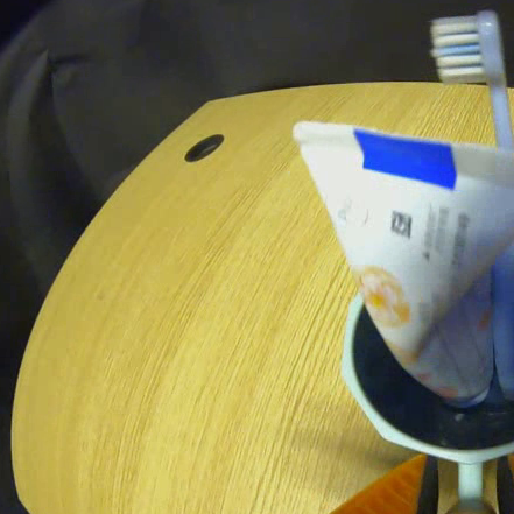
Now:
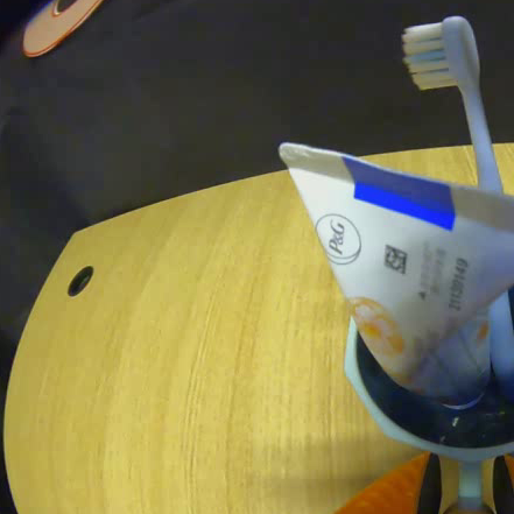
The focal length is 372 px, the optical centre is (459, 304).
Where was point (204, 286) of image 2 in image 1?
hidden
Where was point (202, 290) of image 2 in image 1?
hidden
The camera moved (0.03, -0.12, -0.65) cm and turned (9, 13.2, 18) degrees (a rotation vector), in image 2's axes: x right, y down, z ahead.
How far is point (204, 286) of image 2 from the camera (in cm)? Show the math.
Same point in image 1: hidden, so can't triangulate
Estimated depth ≈ 28.6 cm
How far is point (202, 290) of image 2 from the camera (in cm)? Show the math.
Same point in image 1: hidden, so can't triangulate
Estimated depth ≈ 28.3 cm
